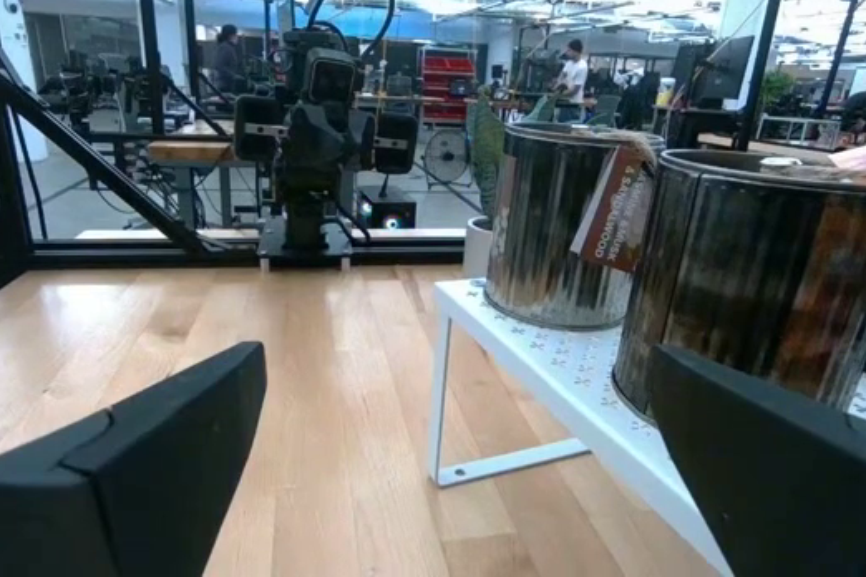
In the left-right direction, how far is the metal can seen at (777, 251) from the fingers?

Right 3.7 inches

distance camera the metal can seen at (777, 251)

Roughly 6.0 inches

